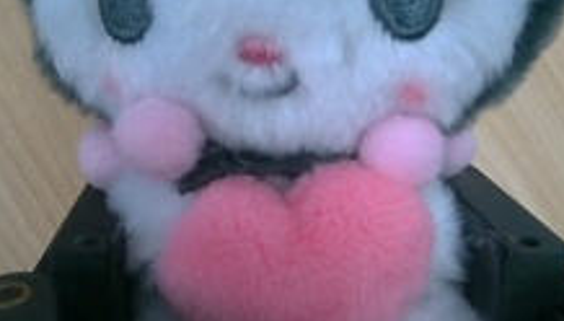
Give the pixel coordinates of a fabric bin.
Can't see any fabric bin.
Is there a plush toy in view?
Yes.
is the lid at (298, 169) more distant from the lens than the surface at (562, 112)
Not in the image.
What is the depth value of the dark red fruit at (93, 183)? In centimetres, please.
Not in frame.
